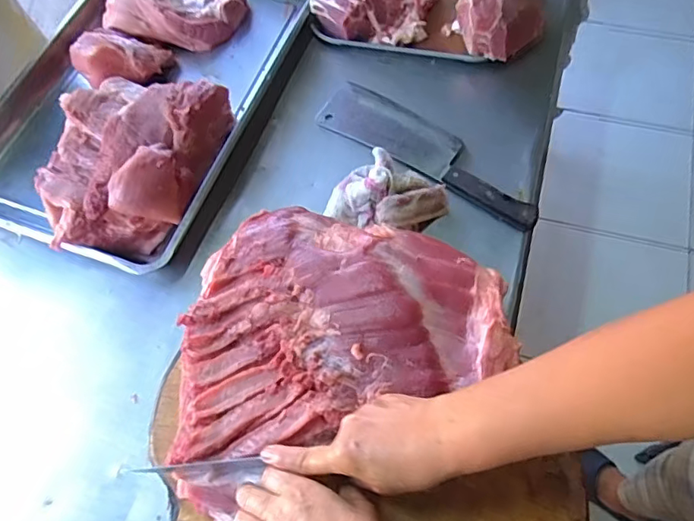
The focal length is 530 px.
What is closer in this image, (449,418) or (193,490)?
(449,418)

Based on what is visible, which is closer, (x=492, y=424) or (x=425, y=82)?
(x=492, y=424)

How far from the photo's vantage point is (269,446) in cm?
47.2

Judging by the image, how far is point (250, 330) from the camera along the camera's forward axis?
20.85 inches

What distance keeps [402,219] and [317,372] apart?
264 millimetres

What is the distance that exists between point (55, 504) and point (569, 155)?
150.9 centimetres

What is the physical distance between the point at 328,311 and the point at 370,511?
0.184 m

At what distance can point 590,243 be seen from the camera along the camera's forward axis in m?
1.358

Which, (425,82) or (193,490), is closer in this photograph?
(193,490)

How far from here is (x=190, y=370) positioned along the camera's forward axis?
20.51 inches

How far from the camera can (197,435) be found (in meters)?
0.487

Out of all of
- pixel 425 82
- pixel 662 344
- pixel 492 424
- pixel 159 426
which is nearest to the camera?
pixel 662 344

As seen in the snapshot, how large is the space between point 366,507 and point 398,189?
403 millimetres

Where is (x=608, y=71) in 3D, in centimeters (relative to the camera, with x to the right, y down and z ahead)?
(82.1, -59.2, 161.6)

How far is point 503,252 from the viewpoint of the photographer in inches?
27.04

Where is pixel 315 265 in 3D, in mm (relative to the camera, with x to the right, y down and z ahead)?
(-32, 5, 544)

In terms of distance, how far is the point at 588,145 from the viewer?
1.564 meters

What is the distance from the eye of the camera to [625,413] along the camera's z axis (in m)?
0.332

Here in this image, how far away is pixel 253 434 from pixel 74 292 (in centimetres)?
39.8

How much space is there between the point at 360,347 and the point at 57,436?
1.336 ft

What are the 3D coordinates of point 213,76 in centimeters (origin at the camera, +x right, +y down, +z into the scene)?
(-21.7, -30.2, 87.0)

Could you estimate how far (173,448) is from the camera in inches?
19.21

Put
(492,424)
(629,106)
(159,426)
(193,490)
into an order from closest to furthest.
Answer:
(492,424) → (193,490) → (159,426) → (629,106)
